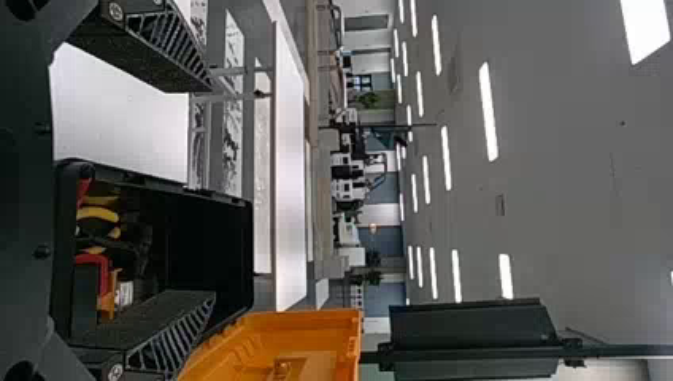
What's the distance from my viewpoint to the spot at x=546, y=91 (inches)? 123.1 inches
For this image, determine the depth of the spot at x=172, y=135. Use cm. 61.4 centimeters
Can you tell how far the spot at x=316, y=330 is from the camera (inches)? 21.2 inches
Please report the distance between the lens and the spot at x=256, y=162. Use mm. 3451 millimeters
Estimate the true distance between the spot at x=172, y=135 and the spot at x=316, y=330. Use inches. 16.5 inches
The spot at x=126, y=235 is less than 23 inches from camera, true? yes
